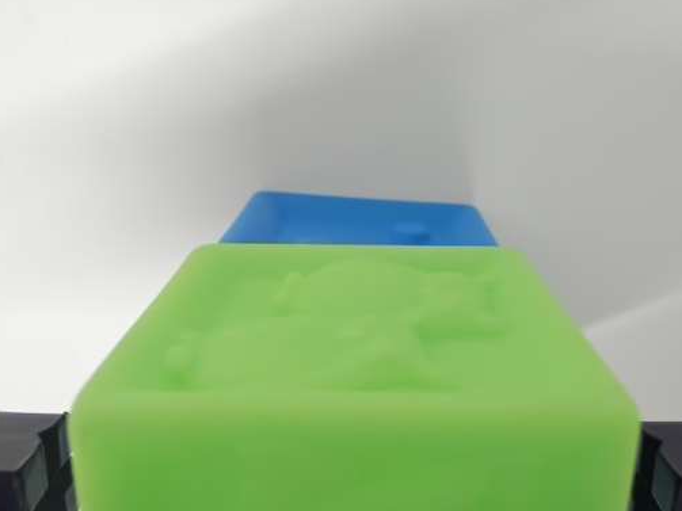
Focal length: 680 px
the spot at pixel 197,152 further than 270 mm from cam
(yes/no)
no
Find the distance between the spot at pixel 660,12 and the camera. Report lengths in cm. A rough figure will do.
It's about 15 cm away.
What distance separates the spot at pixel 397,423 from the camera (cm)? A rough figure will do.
It's 7 cm away.
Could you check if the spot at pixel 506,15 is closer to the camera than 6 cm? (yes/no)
no
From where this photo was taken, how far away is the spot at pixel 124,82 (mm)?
Close to 155 mm.
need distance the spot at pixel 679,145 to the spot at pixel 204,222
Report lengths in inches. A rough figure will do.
roughly 4 in
